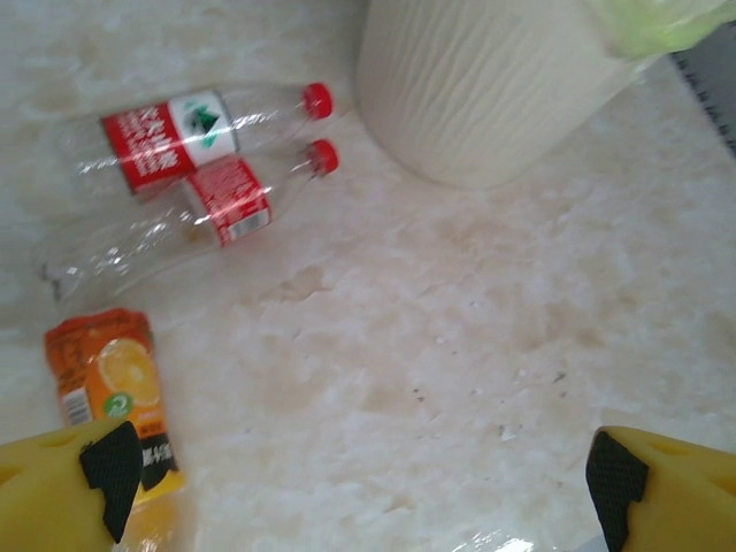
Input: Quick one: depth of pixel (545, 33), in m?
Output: Approx. 0.273 meters.
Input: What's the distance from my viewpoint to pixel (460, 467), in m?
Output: Approx. 0.367 meters.
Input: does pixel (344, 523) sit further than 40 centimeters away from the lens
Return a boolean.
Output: False
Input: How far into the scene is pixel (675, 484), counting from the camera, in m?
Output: Approx. 0.070 meters.
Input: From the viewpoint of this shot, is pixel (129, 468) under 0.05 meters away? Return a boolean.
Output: False
